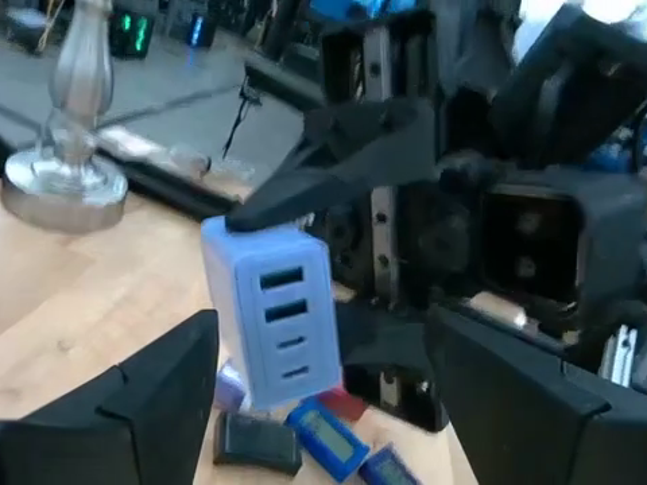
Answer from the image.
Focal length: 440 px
Q: Work out where to send the fingers, relative to themselves, to reach the blue charger block at [266, 264].
A: left 1.4 cm, up 1.3 cm and forward 0.7 cm
